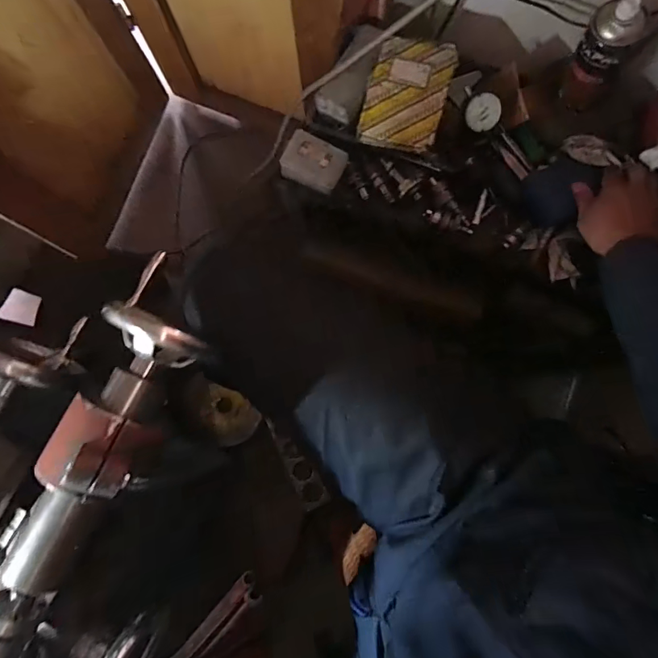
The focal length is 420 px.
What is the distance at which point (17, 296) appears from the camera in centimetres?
81.2

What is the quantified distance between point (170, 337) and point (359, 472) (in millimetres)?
229

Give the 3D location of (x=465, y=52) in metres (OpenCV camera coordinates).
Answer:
(0.241, -0.486, 0.685)

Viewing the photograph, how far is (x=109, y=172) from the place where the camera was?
1.116 metres

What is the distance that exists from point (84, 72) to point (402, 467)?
1.097 meters

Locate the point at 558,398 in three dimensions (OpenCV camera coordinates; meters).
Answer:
(0.418, 0.122, 0.759)

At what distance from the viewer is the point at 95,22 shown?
912 millimetres

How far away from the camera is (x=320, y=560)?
2.942ft

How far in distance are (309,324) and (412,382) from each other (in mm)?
244

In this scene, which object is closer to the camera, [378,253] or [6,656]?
[6,656]

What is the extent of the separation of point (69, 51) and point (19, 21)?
0.109m

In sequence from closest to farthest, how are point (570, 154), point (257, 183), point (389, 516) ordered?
point (389, 516) < point (570, 154) < point (257, 183)

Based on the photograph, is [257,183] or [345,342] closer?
[257,183]

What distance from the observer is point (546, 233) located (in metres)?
0.615

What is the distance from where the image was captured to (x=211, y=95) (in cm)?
120.2

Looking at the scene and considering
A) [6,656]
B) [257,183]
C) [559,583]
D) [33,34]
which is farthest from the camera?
[33,34]

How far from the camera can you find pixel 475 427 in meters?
0.836

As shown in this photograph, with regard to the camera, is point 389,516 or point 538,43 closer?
point 389,516

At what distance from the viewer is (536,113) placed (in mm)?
606

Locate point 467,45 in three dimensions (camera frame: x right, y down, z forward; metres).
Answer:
(0.243, -0.492, 0.676)

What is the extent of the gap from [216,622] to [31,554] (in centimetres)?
64.9

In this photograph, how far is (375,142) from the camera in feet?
1.871

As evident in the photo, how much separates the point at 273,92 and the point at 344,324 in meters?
0.689
